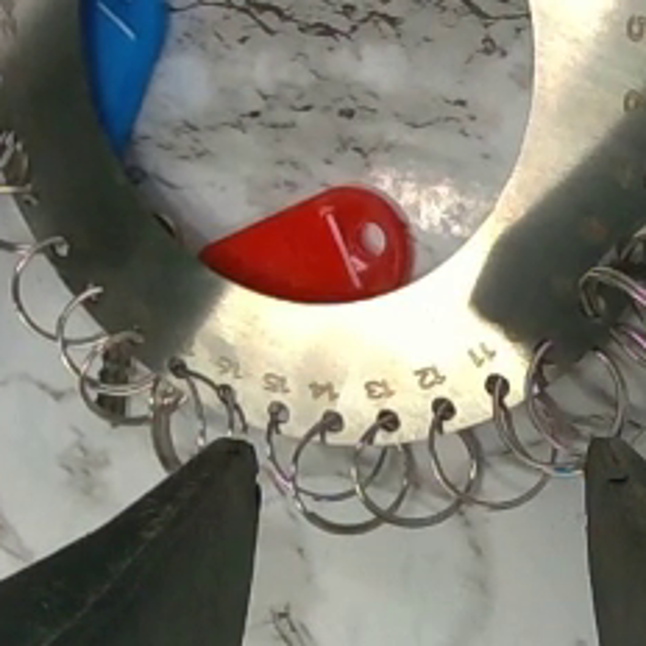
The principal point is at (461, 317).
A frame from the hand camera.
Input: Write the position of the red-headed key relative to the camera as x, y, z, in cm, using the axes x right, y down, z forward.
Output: (-2.2, -1.3, 19.6)
